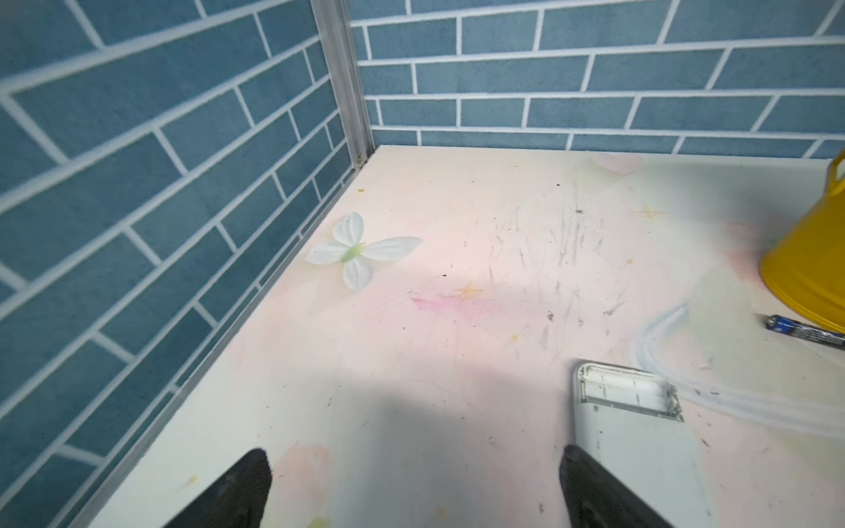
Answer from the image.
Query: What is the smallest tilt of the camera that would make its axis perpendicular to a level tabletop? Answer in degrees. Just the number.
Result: 47
